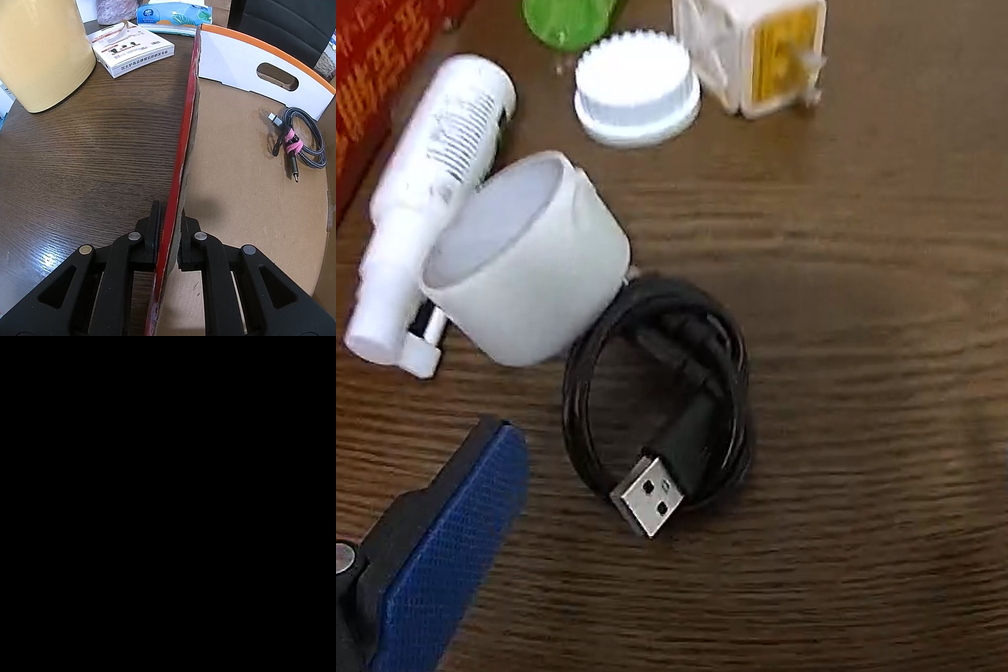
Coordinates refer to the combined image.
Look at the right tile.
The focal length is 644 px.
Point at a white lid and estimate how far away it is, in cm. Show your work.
Location: (637, 86)
Opposite edges: (575, 89), (701, 89)
Size in pixels = 701 - 575 = 126 px
Real size: about 3.9 cm
Depth = focal length * real size / size in pixels = 644 * 3.9 / 126 = 19.9 cm
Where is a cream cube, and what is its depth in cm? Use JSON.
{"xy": [753, 29], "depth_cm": 17.3}
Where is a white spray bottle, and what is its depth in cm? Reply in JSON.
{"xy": [433, 202], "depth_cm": 14.9}
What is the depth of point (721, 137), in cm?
19.5
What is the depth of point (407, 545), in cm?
6.8
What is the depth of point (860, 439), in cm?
13.9
